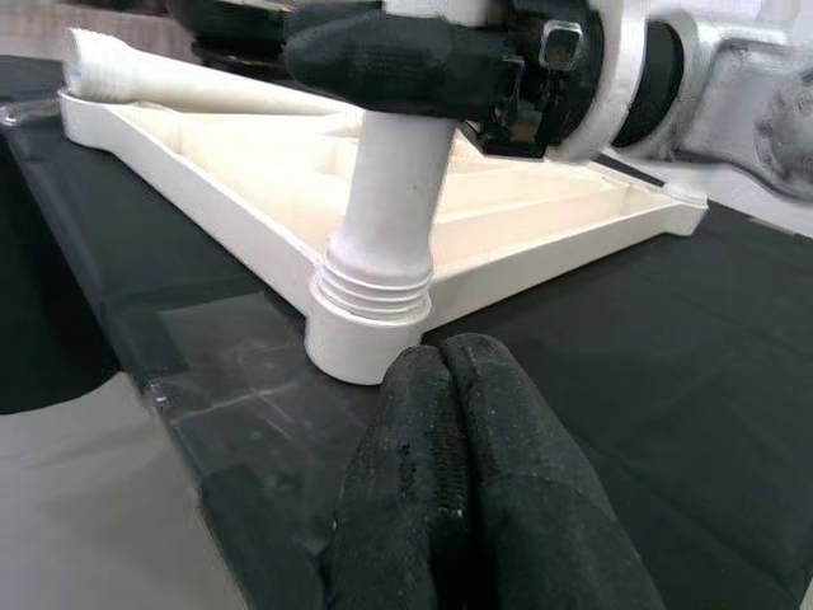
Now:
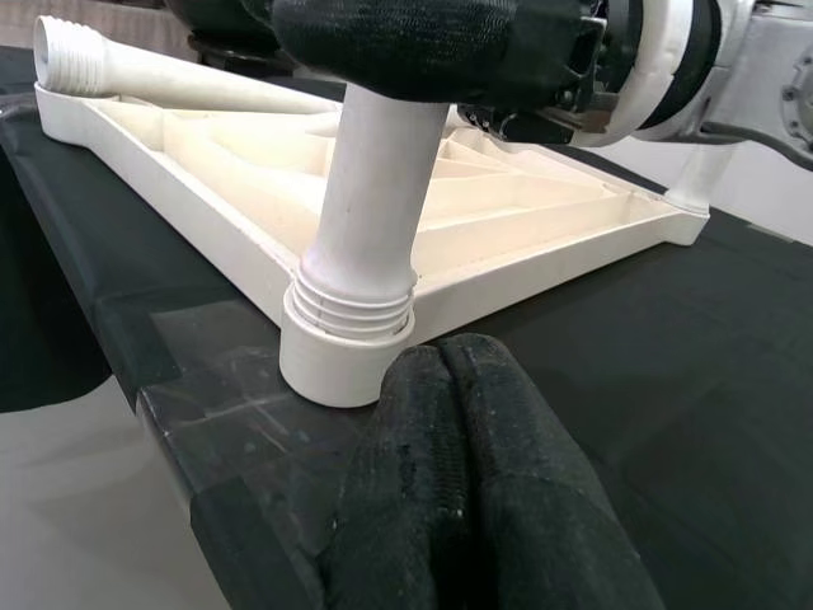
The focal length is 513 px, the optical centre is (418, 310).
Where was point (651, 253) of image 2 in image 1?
[651, 243]
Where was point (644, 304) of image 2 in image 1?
[643, 291]
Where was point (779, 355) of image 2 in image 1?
[775, 338]
